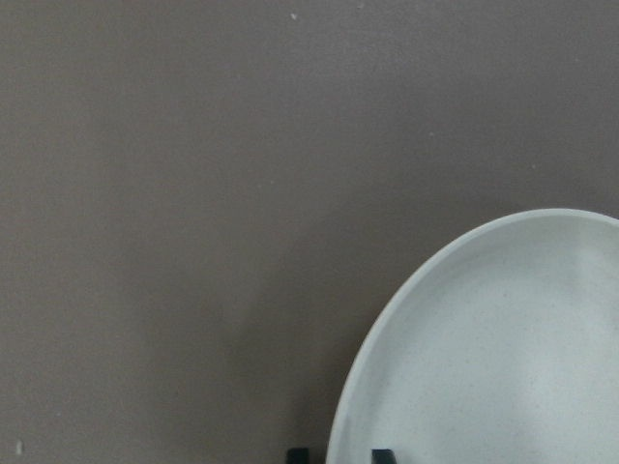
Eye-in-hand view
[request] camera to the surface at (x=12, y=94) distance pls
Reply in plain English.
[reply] The surface at (x=12, y=94) appears at a camera distance of 146 millimeters.
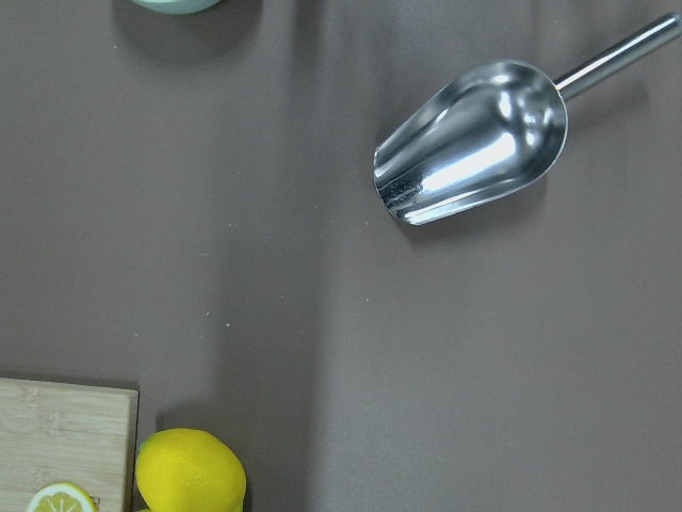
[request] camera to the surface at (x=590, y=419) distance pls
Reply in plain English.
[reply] The surface at (x=590, y=419) appears at a camera distance of 390 millimeters.
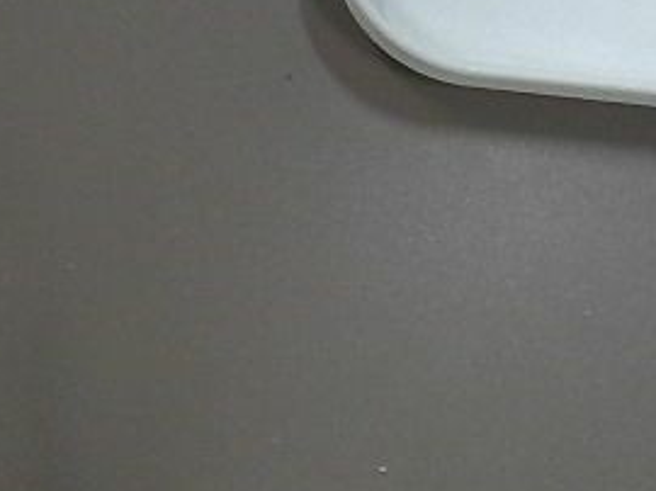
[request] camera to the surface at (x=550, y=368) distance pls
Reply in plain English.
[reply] The surface at (x=550, y=368) appears at a camera distance of 271 millimeters.
